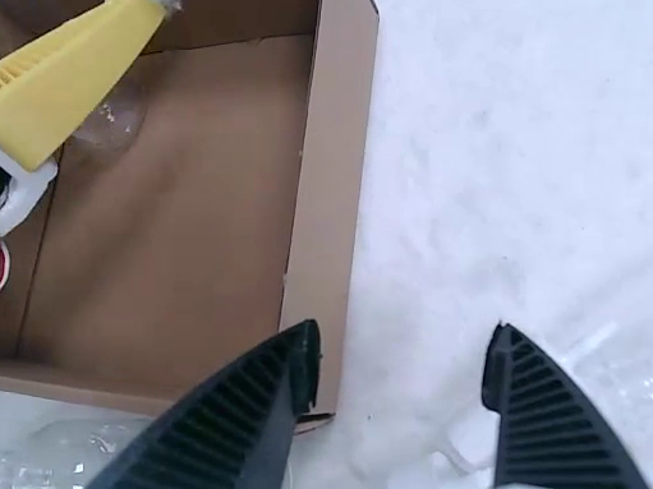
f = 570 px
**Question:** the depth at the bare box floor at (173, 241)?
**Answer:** approximately 23.5 cm

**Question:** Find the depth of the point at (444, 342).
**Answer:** approximately 18.9 cm

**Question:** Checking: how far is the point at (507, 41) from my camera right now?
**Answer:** approximately 20.7 cm

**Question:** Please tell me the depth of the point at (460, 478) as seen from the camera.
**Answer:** approximately 17.3 cm

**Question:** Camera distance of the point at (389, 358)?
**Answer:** approximately 19.3 cm

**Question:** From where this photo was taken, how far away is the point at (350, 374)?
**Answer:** approximately 19.7 cm

